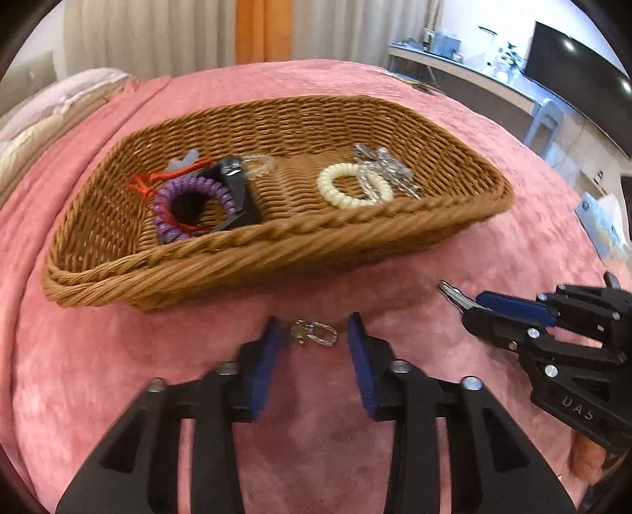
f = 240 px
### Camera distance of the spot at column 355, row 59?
about 1.480 m

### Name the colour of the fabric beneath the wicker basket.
The fabric beneath the basket is pink.

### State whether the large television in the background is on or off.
Switched off

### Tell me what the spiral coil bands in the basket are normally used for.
Tying back hair

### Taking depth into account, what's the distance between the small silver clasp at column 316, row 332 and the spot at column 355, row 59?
about 2.205 m

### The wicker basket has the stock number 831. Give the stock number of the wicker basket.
The wicker basket's stock number is 831.

